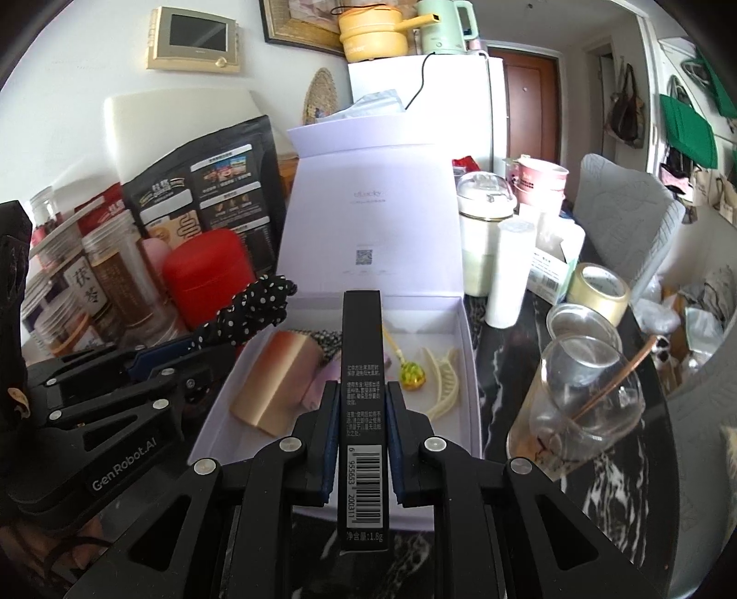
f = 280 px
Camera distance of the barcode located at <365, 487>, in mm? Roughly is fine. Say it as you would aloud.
eighty-eight millimetres
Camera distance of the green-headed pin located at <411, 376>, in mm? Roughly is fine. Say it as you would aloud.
two hundred sixty-three millimetres
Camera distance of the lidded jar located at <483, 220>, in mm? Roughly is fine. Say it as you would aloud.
three hundred one millimetres
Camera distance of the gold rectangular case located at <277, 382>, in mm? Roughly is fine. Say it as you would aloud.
two hundred forty-one millimetres
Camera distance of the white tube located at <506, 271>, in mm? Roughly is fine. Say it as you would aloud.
two hundred eighty-one millimetres
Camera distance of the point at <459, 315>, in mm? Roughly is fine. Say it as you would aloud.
two hundred ninety-five millimetres
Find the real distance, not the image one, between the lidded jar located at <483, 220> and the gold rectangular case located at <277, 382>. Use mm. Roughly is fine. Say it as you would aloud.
two hundred eighty-five millimetres
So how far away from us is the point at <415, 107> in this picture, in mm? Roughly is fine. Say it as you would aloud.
seven hundred four millimetres
